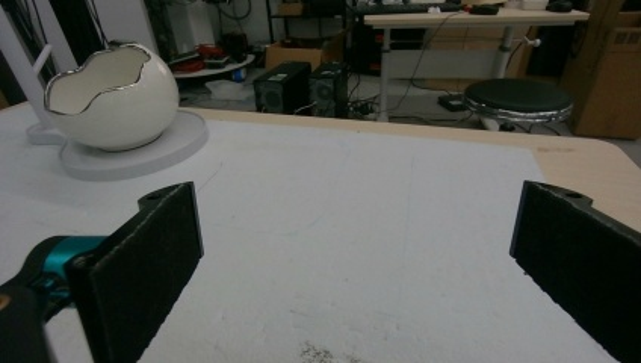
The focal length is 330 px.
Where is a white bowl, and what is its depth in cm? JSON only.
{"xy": [112, 99], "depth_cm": 32.0}
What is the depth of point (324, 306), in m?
0.207
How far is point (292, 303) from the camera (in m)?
0.210
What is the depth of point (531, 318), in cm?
19.3
